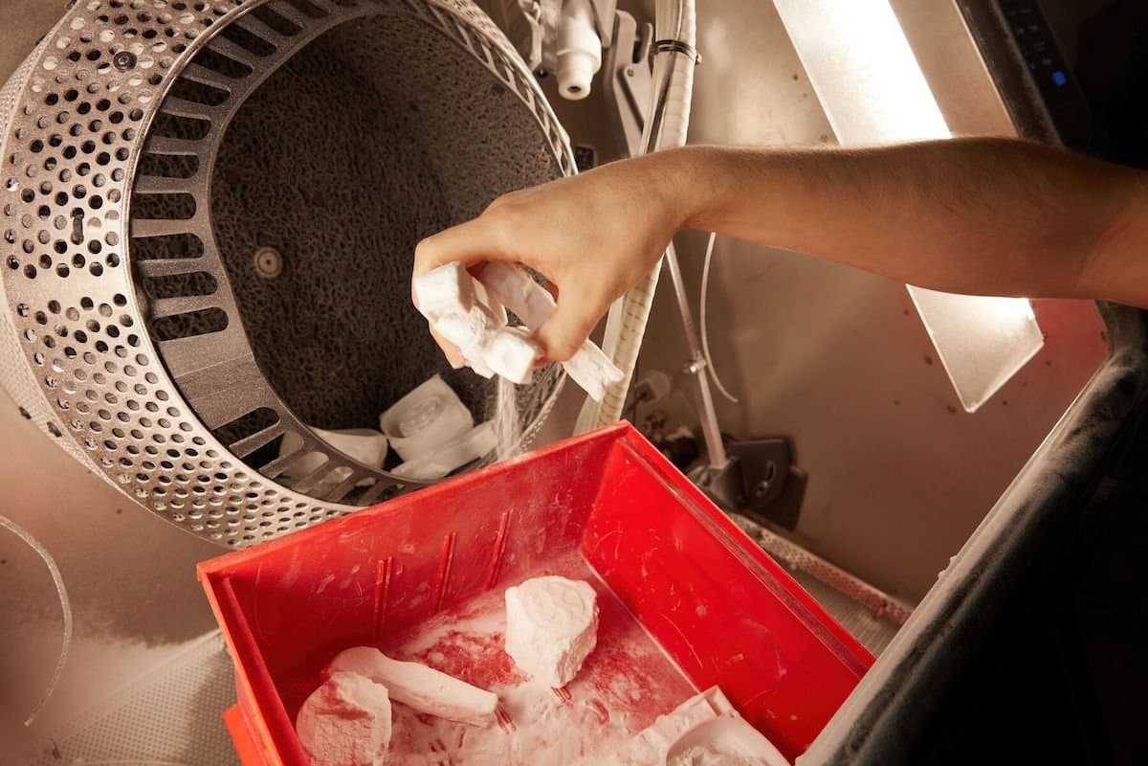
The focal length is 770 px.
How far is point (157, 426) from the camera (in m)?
0.29
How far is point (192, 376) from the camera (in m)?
0.29
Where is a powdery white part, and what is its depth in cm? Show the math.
Pixel: (420, 686)
Edges: (338, 656), (492, 713)
Span in pixels = √((492 - 338)² + (713 - 656)²) = 164 px
Real span ≈ 7.5 cm
Distance from the camera = focal length · real span / span in pixels = 770 · 7.5 / 164 = 35.2 cm
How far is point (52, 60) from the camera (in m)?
0.28
